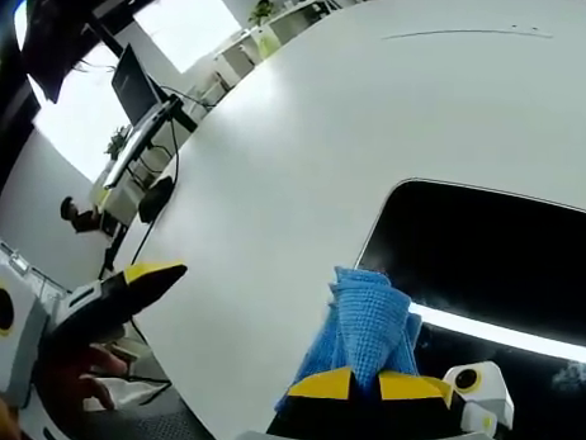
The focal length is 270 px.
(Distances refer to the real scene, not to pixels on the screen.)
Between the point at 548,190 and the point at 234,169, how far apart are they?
1.107ft

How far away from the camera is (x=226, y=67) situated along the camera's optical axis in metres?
3.840

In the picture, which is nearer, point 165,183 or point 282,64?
point 165,183

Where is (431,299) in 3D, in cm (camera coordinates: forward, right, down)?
(11.9, 7.1, 4.1)

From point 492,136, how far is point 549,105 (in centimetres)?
8.0

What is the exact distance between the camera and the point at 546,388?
0.192 ft

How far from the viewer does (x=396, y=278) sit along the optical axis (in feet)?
0.454

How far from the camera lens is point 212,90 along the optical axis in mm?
4054

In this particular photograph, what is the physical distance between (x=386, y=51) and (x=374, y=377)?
426mm

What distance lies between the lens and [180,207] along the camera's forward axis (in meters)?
0.398

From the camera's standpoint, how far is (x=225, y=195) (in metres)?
0.318

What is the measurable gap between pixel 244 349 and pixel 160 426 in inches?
4.39

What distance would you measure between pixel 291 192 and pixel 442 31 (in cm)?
37.8

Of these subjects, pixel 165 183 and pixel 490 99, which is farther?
pixel 165 183

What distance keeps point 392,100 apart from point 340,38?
1.286ft

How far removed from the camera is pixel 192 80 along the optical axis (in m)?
3.925

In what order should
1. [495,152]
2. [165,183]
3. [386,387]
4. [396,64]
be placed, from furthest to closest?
[165,183] → [396,64] → [495,152] → [386,387]

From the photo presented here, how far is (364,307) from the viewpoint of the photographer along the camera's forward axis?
9.8cm

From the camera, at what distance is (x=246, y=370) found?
16.7cm

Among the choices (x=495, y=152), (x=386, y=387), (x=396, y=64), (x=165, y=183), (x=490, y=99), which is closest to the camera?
(x=386, y=387)

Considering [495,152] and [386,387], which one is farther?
[495,152]

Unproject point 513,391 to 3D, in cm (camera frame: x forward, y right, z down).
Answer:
(6.9, 9.4, 7.6)

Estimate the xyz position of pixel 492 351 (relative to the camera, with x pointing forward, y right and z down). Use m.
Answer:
(0.086, 0.090, 0.060)
